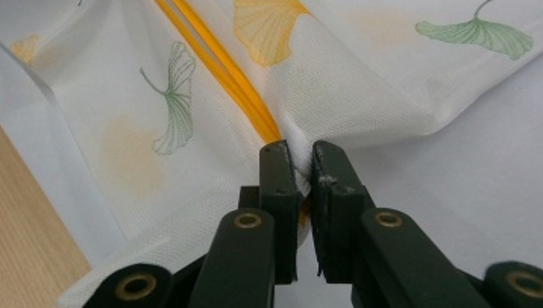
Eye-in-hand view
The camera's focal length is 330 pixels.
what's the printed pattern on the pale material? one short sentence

It has fan-shaped, ginkgo-like leaves in green and yellow.

I'd like to know the distance between the point at (210, 55) and pixel (433, 14). [millimetres]

137

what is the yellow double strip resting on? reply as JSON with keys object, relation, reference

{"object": "yellow double strip", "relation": "on", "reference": "white fabric"}

Ranking the point at (210, 55) and pixel (249, 199) by distance from the camera, which comes out farther?

point at (210, 55)

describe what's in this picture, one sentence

Two black gripper jaws with brass-coloured fittings are pinching a white, leaf-printed fabric item with a yellow double strip, with a wood-look surface at the left edge.

At what distance from the camera does pixel (263, 245) appear, in millimetres?

63

How far apart, point to point, are pixel (81, 79) and pixel (505, 163), in millimetres?

245

